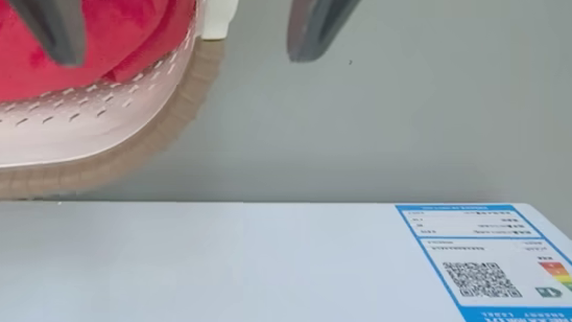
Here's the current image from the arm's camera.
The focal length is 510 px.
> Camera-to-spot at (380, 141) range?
~33.7 cm.
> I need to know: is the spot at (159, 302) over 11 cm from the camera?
Yes.
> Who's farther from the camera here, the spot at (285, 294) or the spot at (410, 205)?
The spot at (410, 205).
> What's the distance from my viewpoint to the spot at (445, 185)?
~35.5 cm.
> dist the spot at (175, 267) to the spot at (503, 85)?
~22.4 cm.
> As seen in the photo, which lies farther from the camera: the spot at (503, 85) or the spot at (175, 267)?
The spot at (503, 85).
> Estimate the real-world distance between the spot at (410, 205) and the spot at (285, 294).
~12.9 cm.
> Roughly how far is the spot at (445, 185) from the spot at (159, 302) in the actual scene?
~20.8 cm.
